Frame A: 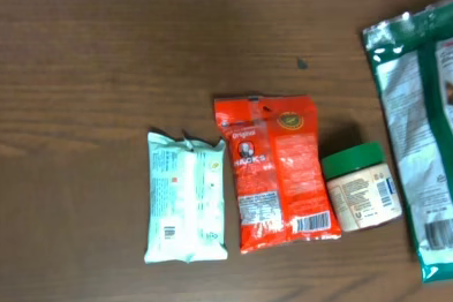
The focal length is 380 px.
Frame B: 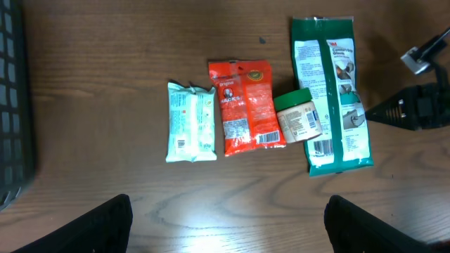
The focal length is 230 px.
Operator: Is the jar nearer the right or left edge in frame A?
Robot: Right.
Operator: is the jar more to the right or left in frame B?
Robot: Right.
